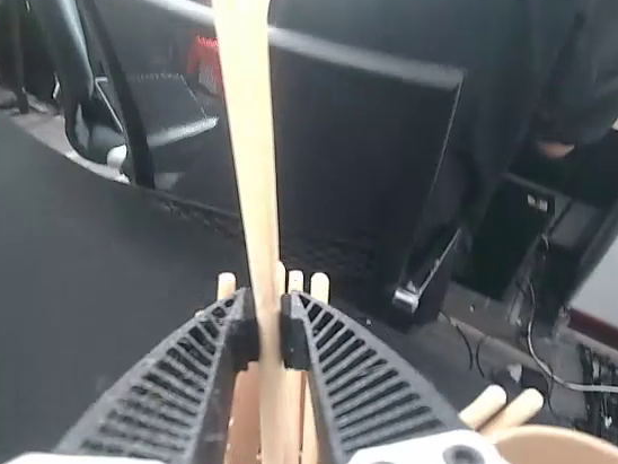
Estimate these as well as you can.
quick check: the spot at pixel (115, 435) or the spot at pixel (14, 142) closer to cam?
The spot at pixel (115, 435).
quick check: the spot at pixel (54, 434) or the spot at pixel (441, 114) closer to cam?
The spot at pixel (54, 434).
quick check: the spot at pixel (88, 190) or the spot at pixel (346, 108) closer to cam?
The spot at pixel (346, 108).
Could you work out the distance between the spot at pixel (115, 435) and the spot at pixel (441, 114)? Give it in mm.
Approx. 332 millimetres.
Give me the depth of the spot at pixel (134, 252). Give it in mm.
Approx. 413 millimetres.
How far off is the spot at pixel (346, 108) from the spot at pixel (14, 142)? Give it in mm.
Approx. 325 millimetres.
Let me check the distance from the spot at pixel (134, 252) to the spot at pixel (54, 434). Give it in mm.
Approx. 157 millimetres.
